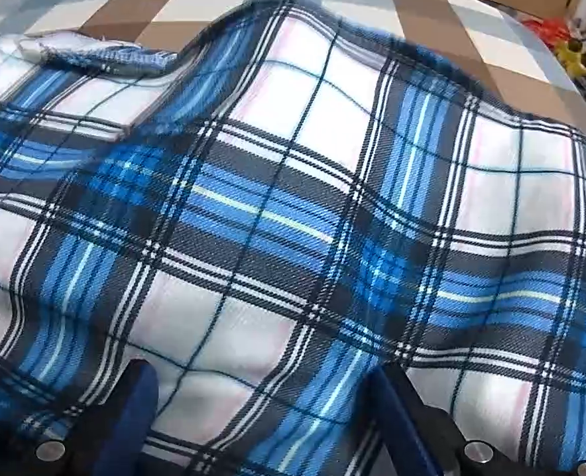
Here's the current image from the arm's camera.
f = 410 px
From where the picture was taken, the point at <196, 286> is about 11.5 cm away.
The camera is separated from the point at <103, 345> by 11.2 cm.
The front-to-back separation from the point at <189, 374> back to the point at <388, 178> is 3.2 cm.
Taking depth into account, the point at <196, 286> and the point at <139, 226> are 2.7 cm apart.
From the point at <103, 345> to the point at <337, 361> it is 7.1 cm.
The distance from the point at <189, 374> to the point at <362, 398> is 5.2 cm.
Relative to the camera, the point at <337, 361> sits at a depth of 11.6 cm.
